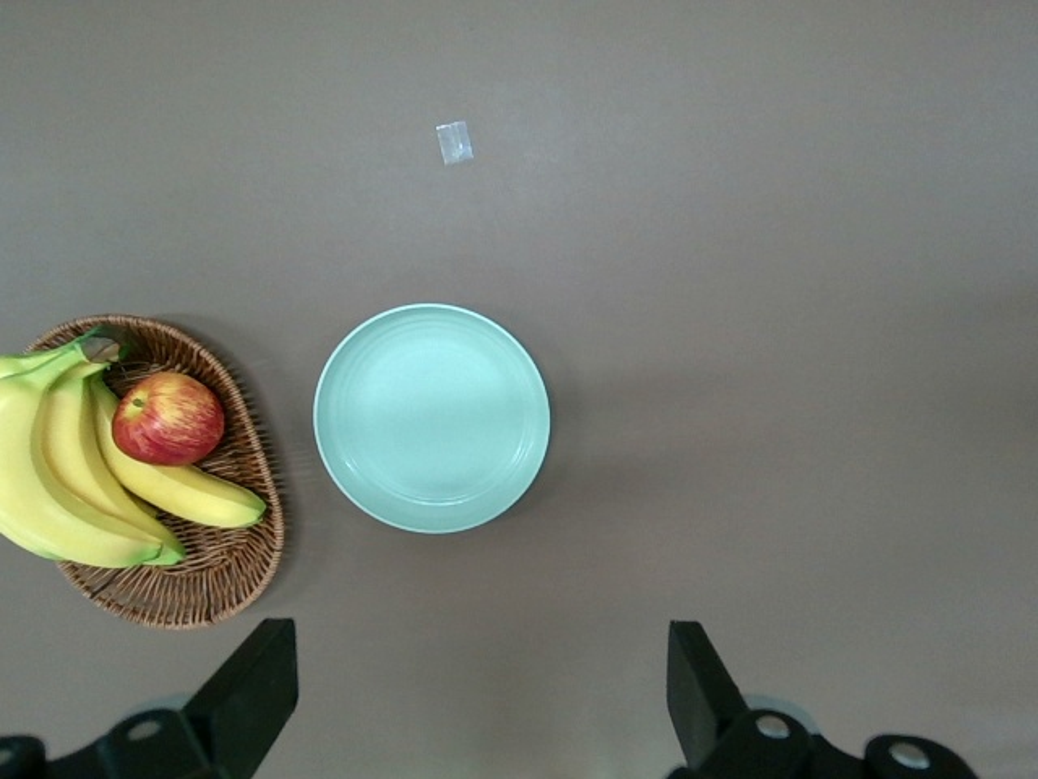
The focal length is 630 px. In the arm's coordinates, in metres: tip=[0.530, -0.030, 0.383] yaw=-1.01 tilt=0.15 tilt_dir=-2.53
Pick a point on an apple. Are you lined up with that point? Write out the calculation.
Apple: at (167, 422)
Going straight down, the gripper lands at: (507, 366)
Error right in the picture: about -0.254 m
Error up in the picture: about -0.022 m
Picture right, in the arm's axes = (cos(yaw), sin(yaw)) = (cos(-1.01), sin(-1.01)) = (0.532, -0.847)
Picture up, in the arm's axes = (-sin(yaw), cos(yaw)) = (0.847, 0.532)
Move = error right * picture right + error up * picture up = -0.254 * (0.532, -0.847) + (-0.022) * (0.847, 0.532) = (-0.154, 0.203) m
Goal = tip + move = (0.530, -0.030) + (-0.154, 0.203) = (0.376, 0.173) m
Distance to move = sqrt((-0.154)^2 + 0.203^2) = 0.255 m
Lined up (within 0.02 m)? 0.255 >= 0.02, so no
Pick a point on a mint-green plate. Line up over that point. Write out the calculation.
Mint-green plate: at (430, 404)
Going straight down, the gripper lands at: (507, 366)
Error right in the picture: about -0.067 m
Error up in the picture: about -0.033 m
Picture right, in the arm's axes = (cos(yaw), sin(yaw)) = (cos(-1.01), sin(-1.01)) = (0.532, -0.847)
Picture up, in the arm's axes = (-sin(yaw), cos(yaw)) = (0.847, 0.532)
Move = error right * picture right + error up * picture up = -0.067 * (0.532, -0.847) + (-0.033) * (0.847, 0.532) = (-0.064, 0.039) m
Goal = tip + move = (0.530, -0.030) + (-0.064, 0.039) = (0.466, 0.009) m
Distance to move = sqrt((-0.064)^2 + 0.039^2) = 0.075 m
Lined up before moving (within 0.02 m)? 0.075 >= 0.02, so no
